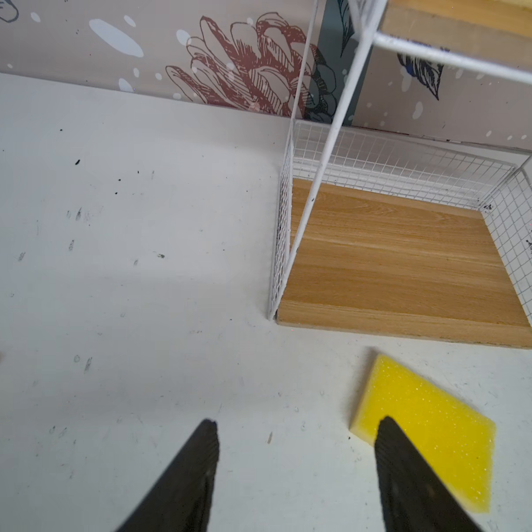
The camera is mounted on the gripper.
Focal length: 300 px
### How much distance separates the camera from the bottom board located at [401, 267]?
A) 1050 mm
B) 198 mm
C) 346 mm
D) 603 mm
C) 346 mm

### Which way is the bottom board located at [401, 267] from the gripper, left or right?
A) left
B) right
B) right

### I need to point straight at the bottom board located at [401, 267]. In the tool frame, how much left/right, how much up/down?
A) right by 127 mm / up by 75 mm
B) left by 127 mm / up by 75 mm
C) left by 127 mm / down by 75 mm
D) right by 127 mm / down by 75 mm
D) right by 127 mm / down by 75 mm

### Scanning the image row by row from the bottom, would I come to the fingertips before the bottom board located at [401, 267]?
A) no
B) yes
B) yes

